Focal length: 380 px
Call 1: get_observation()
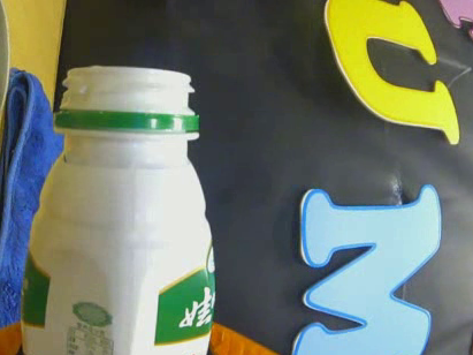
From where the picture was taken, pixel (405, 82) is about 62.6 cm away.
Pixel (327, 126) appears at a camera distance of 55.8 cm.
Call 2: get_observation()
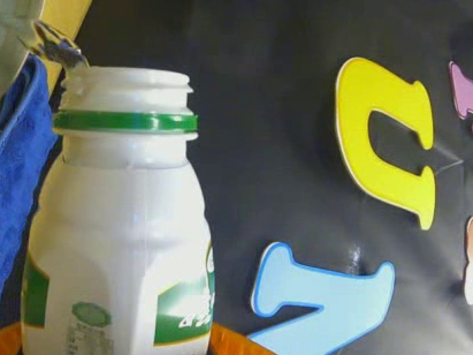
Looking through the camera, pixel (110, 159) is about 8.1 cm away.
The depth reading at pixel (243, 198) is 52.5 cm.
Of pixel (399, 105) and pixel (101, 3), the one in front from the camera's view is pixel (101, 3).
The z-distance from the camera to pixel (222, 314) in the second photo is 48.7 cm.
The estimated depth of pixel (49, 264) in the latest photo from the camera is 7.8 cm.
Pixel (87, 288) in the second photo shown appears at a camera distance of 7.7 cm.
